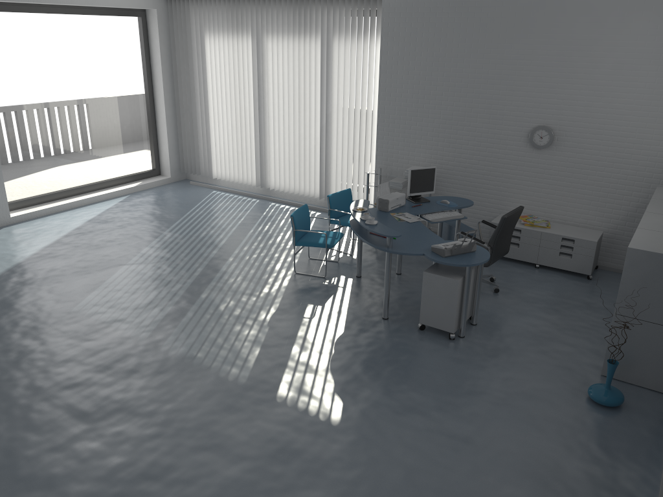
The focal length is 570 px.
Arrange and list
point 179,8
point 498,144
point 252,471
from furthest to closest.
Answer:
point 179,8, point 498,144, point 252,471

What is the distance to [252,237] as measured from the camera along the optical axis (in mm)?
7859

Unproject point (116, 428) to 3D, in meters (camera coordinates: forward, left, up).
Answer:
(4.08, 1.53, -1.28)

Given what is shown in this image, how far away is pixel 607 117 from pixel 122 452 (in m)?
5.98

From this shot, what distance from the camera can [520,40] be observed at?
678 centimetres

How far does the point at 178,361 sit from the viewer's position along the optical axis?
491cm

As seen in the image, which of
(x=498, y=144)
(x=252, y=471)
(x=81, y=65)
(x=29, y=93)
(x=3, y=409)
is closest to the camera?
(x=252, y=471)

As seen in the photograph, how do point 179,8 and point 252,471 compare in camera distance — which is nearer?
point 252,471

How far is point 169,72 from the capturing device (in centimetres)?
1006

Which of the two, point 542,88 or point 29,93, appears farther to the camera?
point 29,93

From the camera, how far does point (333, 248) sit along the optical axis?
7531mm

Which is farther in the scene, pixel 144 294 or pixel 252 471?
pixel 144 294

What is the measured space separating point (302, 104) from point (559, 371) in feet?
18.7

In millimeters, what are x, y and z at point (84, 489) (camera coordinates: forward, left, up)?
(3528, 1518, -1482)

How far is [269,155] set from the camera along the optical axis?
31.3 ft

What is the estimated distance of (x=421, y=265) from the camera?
23.1 ft

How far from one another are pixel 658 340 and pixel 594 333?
39.8 inches

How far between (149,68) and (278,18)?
277 centimetres

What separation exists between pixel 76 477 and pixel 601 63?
253 inches

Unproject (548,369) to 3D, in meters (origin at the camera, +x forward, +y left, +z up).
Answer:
(4.87, -1.84, -1.03)

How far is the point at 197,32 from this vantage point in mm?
9522

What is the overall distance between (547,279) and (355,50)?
4122 mm

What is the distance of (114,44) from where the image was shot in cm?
941
